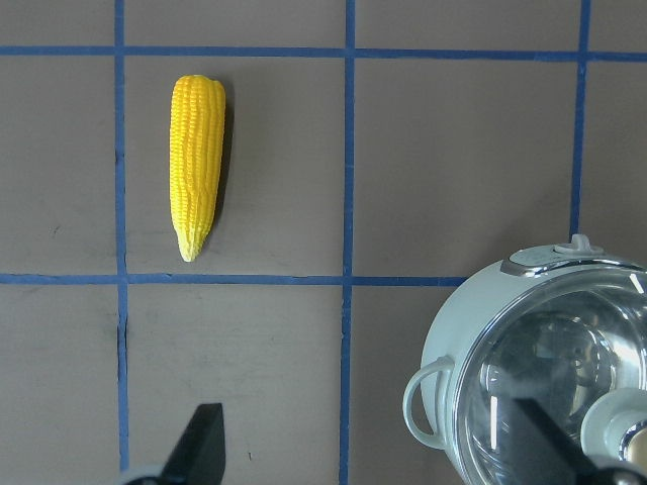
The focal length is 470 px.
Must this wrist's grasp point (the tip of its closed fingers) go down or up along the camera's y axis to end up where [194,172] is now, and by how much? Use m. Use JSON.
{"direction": "up", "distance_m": 0.126}

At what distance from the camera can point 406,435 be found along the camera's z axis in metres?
0.51

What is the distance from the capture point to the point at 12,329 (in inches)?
19.83

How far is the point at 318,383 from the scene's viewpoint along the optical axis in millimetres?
507

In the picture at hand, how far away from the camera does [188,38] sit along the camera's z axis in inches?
19.15

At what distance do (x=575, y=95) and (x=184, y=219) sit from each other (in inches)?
16.67

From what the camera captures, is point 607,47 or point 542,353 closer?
point 542,353

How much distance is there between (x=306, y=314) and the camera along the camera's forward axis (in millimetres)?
503

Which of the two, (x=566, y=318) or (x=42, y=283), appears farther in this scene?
(x=42, y=283)

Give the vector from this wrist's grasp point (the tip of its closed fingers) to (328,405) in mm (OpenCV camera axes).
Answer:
(-12, 120, 348)

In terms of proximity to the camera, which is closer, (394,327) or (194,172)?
(194,172)

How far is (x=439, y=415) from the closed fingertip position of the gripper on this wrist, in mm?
257

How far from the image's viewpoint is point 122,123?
0.49 m

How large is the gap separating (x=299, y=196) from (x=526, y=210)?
241mm

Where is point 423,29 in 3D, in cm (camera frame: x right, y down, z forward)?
(9.9, -22.0, 48.5)

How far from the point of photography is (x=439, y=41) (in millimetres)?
486

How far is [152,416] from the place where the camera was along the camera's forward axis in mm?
509

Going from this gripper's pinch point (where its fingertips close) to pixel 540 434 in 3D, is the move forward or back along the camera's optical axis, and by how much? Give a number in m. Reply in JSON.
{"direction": "back", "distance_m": 0.037}

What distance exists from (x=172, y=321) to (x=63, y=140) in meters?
0.22

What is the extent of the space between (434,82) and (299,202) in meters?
0.19

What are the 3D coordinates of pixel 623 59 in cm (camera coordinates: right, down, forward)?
(31.0, -19.2, 48.8)

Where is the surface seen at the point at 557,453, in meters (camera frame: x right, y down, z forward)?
(0.056, 0.052, 0.114)

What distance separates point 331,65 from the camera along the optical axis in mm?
488

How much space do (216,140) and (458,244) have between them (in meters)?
0.27

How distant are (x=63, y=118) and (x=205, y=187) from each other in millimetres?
179
